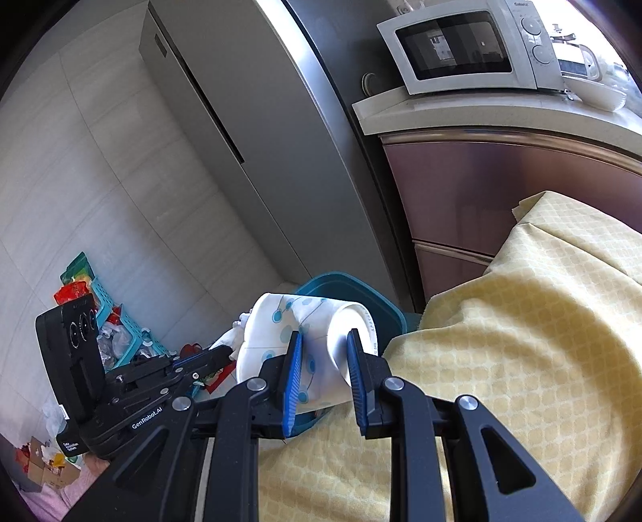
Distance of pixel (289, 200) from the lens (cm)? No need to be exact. 80 cm.
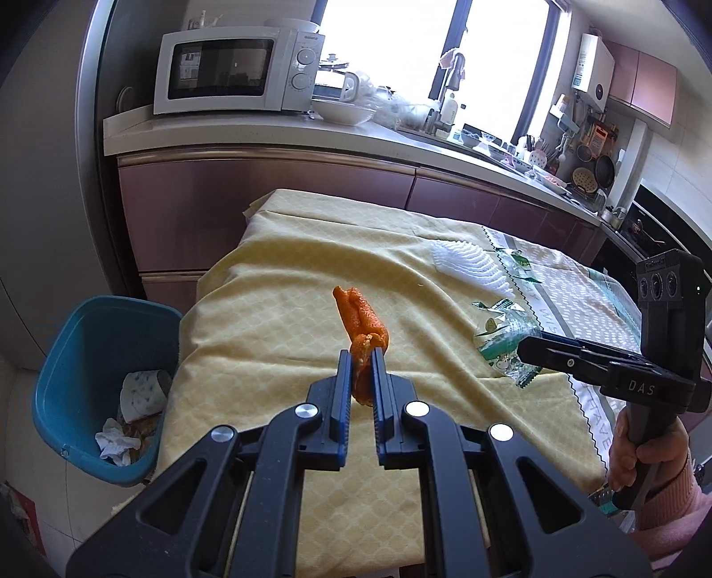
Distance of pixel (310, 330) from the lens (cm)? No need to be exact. 21 cm.
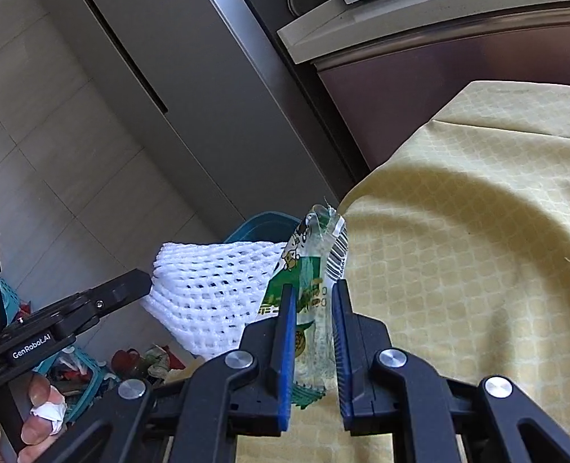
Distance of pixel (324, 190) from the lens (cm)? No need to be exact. 82 cm.
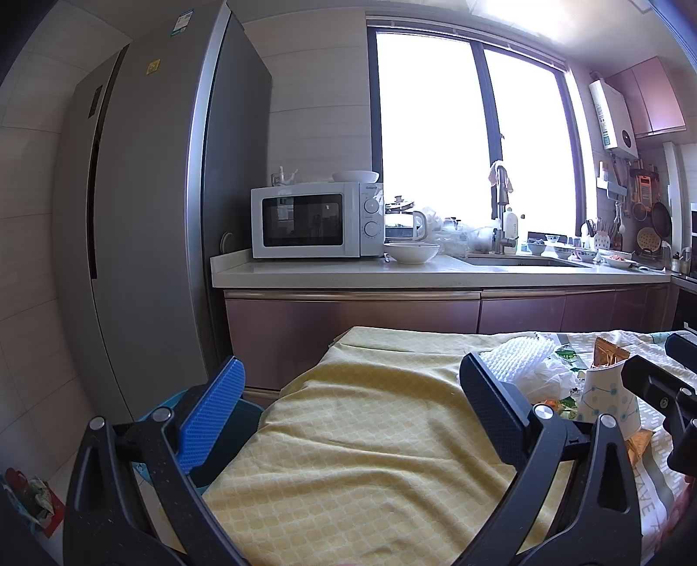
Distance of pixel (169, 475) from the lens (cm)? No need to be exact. 4 cm.
